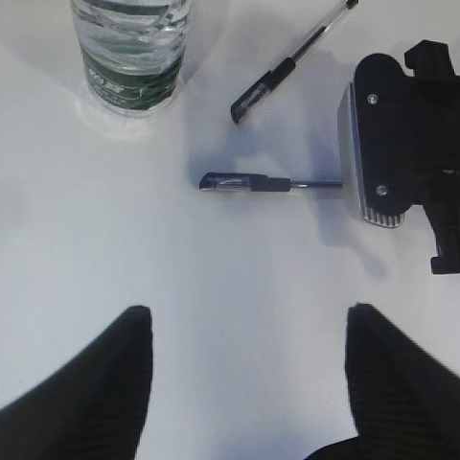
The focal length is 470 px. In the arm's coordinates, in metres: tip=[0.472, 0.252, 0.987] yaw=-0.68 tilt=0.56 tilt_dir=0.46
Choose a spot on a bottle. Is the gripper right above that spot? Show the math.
Bottle: pixel (131, 53)
Spot straight below the gripper: (167, 300)
Offset right in the picture: about -0.032 m
Offset up in the picture: about 0.129 m
Picture right, in the arm's axes = (cos(yaw), sin(yaw)) = (cos(-0.68), sin(-0.68)) = (0.778, -0.629)
Picture up, in the arm's axes = (-sin(yaw), cos(yaw)) = (0.629, 0.778)
Move = offset right * picture right + offset up * picture up = -0.032 * (0.778, -0.629) + 0.129 * (0.629, 0.778) = (0.056, 0.120) m
Goal = tip + move = (0.472, 0.252) + (0.056, 0.120) = (0.528, 0.372) m
Length of the move = sqrt(0.056^2 + 0.120^2) = 0.132 m
Lined up (within 0.02 m)? 0.132 >= 0.02, so no
